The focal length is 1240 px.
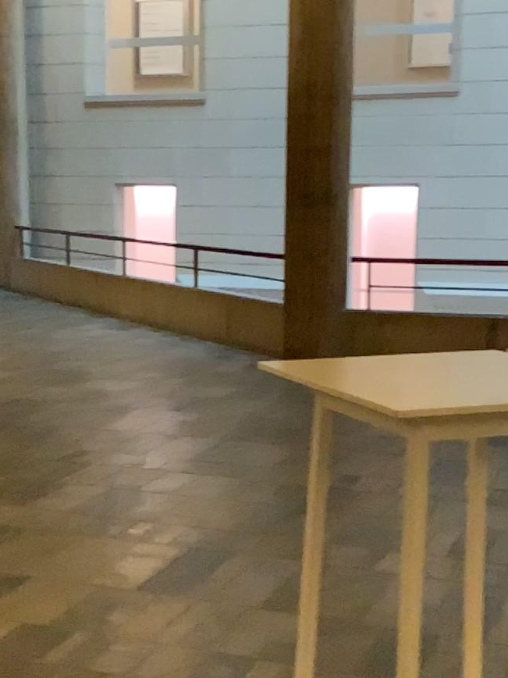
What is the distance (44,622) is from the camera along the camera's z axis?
169 inches

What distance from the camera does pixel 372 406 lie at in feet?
7.61

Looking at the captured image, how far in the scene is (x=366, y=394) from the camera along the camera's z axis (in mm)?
2346

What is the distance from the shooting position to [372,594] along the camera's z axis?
4.57m
